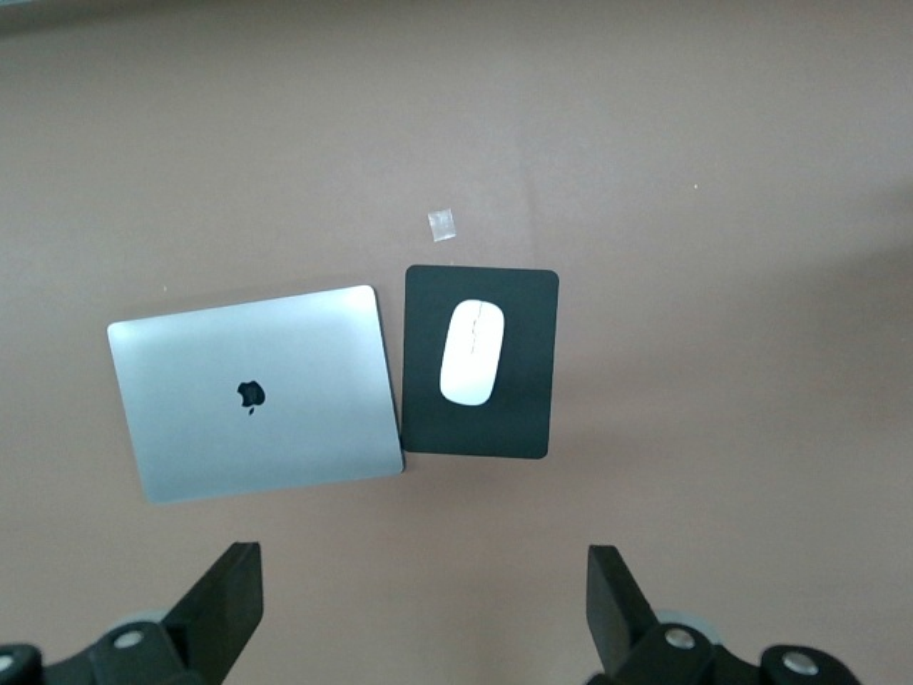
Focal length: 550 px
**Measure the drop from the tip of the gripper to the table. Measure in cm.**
The tool tip's height over the table is 44.1 cm.

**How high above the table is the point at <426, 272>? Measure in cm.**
The point at <426, 272> is 0.0 cm above the table.

